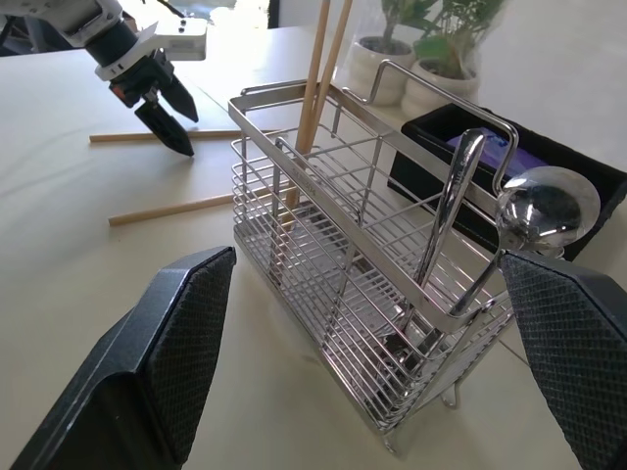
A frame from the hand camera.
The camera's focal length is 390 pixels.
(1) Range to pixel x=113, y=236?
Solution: ~35.3 centimeters
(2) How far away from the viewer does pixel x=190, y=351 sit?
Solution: ~7.1 centimeters
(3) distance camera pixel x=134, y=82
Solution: ~39.5 centimeters
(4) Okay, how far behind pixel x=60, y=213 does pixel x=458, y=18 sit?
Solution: ~15.0 centimeters
